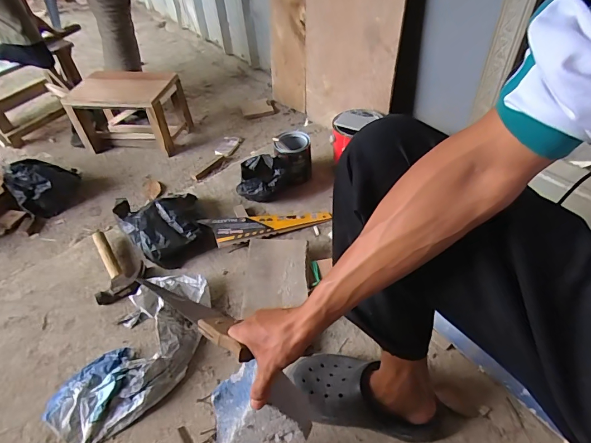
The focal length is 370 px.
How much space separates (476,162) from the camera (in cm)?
31.4

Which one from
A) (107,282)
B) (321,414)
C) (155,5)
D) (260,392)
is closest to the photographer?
(260,392)

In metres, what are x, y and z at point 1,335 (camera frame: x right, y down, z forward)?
(-0.647, 0.252, 0.840)

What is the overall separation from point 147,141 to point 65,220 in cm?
40.7

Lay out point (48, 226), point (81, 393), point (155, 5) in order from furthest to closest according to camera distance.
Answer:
point (155, 5) > point (48, 226) > point (81, 393)

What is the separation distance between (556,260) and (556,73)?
220mm

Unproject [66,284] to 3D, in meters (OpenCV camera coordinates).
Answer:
(-0.555, 0.154, 0.920)

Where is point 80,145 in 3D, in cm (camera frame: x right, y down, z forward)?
(-79.2, -28.2, 139.7)

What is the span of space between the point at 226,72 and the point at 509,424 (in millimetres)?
1713

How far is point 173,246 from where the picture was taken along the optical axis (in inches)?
35.97

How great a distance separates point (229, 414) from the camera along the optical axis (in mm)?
528

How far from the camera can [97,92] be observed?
3.962 ft

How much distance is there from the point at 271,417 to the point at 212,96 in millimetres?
1458

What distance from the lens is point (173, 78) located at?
4.175 ft

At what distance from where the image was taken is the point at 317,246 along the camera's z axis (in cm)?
95.6

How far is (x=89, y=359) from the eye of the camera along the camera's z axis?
0.788 m

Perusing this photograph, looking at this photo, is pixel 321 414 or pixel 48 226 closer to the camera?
pixel 321 414

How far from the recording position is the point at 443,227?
1.123ft

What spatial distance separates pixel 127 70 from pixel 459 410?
1.498 meters

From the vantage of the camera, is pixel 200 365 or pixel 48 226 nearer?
pixel 200 365

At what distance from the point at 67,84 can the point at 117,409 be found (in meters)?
1.350

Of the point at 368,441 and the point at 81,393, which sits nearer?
the point at 368,441

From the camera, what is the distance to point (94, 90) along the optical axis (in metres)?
1.214
